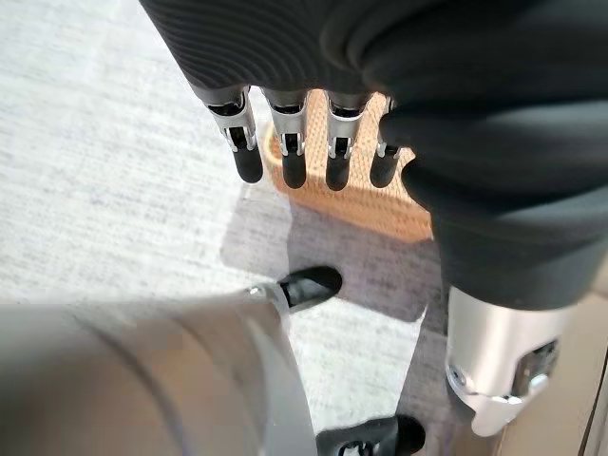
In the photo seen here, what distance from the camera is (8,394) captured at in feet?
0.23

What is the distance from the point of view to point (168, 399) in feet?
0.35

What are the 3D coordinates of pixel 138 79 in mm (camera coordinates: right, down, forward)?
(-347, -335, 595)

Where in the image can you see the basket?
[356, 201]

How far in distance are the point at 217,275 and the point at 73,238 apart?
0.914ft

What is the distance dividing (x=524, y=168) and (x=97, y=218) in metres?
0.68

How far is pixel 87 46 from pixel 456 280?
2.748 feet

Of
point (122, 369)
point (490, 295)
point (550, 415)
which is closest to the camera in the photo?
point (490, 295)

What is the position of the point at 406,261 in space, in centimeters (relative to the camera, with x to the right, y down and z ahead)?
(18.1, 3.2, 55.6)

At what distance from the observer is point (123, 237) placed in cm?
55.5

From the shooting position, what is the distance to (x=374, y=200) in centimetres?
38.4

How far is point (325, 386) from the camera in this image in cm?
52.8

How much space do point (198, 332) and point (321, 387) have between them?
1.429ft

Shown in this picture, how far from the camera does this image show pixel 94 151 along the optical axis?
0.57m

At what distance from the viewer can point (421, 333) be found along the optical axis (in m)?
0.54

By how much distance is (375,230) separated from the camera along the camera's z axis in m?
0.55

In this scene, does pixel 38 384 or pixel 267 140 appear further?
pixel 267 140
